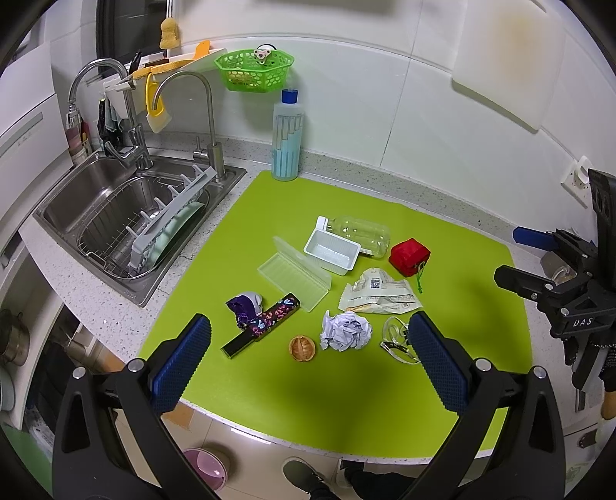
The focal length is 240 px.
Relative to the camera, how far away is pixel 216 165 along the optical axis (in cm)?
48.8

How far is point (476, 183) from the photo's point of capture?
1.447 feet

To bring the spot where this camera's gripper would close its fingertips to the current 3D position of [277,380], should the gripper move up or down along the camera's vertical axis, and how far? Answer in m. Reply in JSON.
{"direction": "down", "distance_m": 0.133}

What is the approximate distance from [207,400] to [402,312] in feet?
0.99

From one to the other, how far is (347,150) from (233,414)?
0.54 m

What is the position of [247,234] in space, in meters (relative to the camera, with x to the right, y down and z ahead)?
(-0.108, -0.025, 0.418)

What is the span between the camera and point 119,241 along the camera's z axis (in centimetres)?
48.9

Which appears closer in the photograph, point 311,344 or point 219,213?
point 311,344

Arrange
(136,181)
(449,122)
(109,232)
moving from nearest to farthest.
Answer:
1. (449,122)
2. (109,232)
3. (136,181)

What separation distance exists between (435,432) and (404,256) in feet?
0.95

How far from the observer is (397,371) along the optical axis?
11.24 inches

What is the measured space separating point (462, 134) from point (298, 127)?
35.3cm

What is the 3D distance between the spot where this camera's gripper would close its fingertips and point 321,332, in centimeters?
20.1

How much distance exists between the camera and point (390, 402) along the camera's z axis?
0.838 ft

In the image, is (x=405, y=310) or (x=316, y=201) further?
(x=316, y=201)

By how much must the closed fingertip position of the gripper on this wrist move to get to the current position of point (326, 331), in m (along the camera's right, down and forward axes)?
(0.024, 0.072, 0.162)

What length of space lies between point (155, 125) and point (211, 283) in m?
0.34

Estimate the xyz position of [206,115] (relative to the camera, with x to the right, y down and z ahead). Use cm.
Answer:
(-26.8, -35.6, 51.8)

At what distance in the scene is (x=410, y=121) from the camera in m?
0.41

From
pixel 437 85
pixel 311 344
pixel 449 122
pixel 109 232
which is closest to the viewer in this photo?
pixel 311 344

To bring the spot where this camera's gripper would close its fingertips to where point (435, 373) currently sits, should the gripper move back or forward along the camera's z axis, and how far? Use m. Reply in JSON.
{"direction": "back", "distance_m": 0.055}

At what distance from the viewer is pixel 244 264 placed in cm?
37.7

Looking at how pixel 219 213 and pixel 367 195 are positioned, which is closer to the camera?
pixel 219 213

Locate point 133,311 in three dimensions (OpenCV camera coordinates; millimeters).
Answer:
(-276, 100, 292)

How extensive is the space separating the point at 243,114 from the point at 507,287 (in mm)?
600

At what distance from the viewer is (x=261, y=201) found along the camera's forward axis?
48.0cm

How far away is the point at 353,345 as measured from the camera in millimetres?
287
